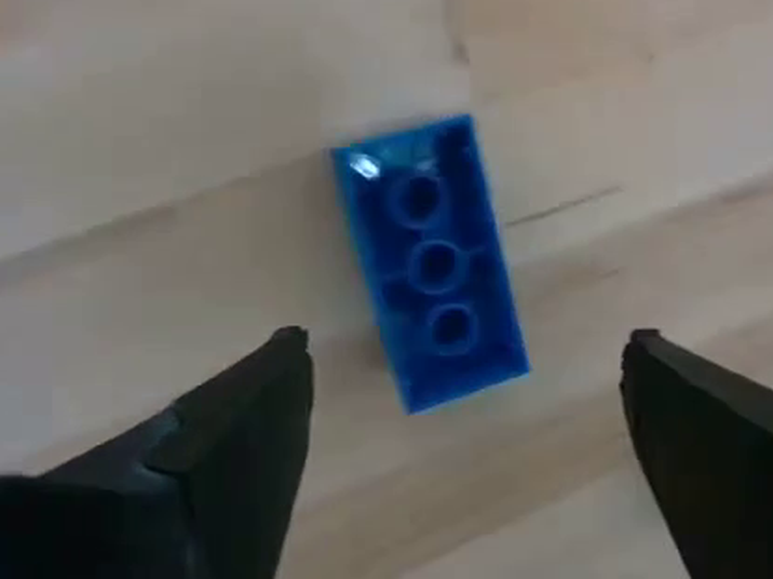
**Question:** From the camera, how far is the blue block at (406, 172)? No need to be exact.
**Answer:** approx. 14 cm

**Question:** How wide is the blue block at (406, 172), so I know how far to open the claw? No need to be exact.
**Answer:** approx. 3 cm

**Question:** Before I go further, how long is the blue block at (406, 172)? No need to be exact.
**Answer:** approx. 7 cm

